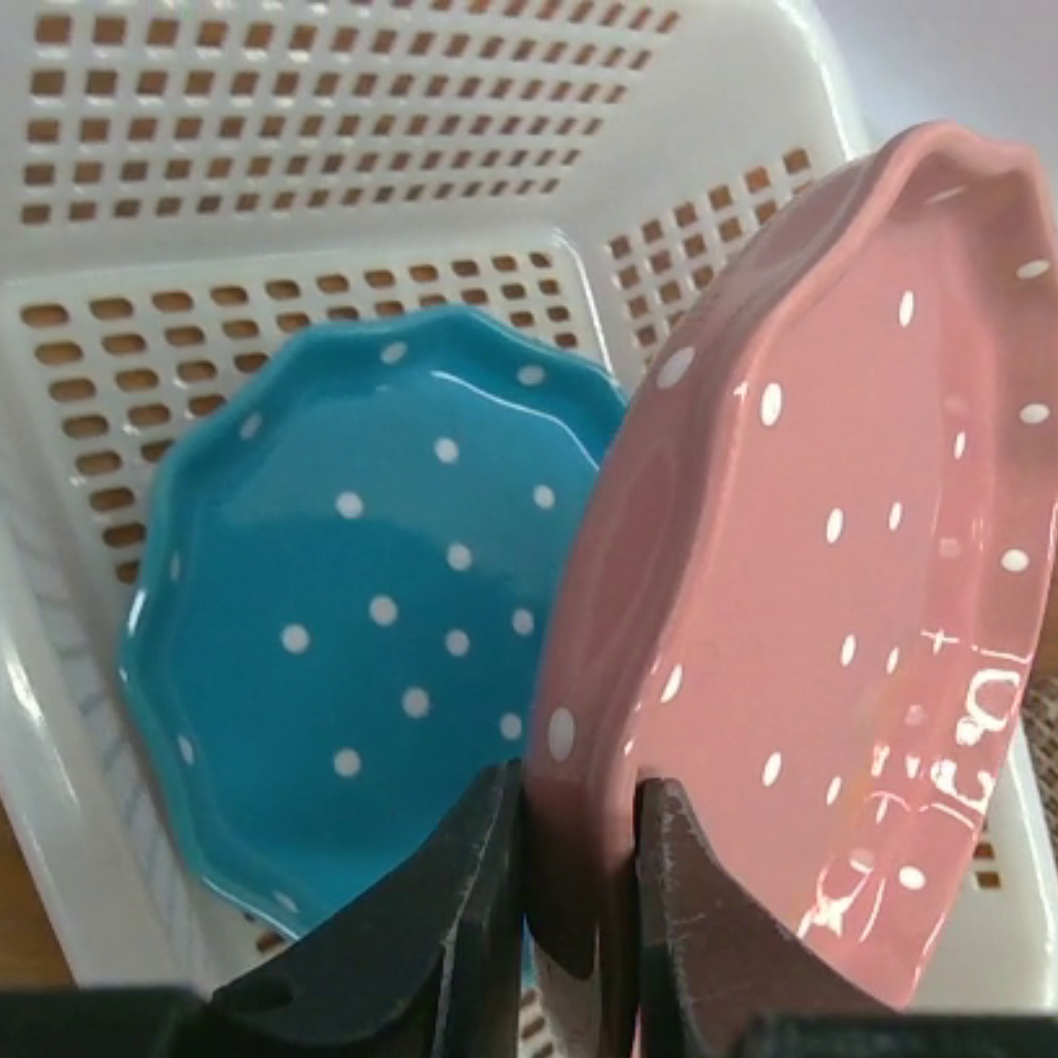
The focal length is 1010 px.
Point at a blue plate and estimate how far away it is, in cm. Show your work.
Location: (369, 519)
Edge pixels: (249, 908), (429, 312)
Apparent size = sqrt((429 - 249)**2 + (908 - 312)**2) = 623 px
Real size ~ 17.0 cm
Distance from the camera = focal length * real size / apparent size = 1010 * 17.0 / 623 = 27.6 cm
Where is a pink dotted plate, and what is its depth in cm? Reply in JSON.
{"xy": [794, 623], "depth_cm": 18.1}
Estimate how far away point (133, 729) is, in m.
0.246
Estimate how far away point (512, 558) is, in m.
0.318
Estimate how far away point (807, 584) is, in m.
0.182
